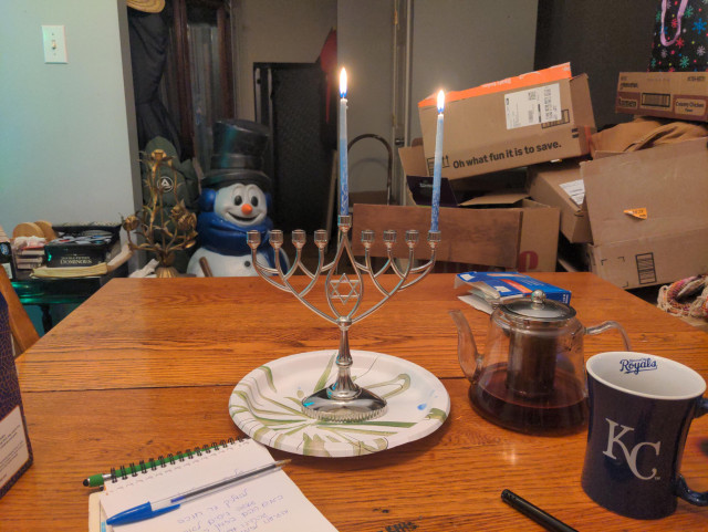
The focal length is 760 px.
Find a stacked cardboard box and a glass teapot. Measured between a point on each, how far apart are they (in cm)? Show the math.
Stacked cardboard box: pixel (505, 149), depth ≈ 189.7 cm
Glass teapot: pixel (530, 365), depth ≈ 73.4 cm
Difference across the image ≈ 43.8 cm
Depth difference = 189.7 - 73.4 = 116.3 cm
Distance = √(difference across the image² + depth difference²) = √(43.8² + 116.3²) = 124.3 cm
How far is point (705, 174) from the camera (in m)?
1.523
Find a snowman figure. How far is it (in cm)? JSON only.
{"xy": [235, 204], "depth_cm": 244.2}
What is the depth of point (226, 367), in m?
0.868
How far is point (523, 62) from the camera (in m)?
2.607
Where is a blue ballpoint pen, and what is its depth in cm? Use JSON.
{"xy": [184, 498], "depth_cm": 61.8}
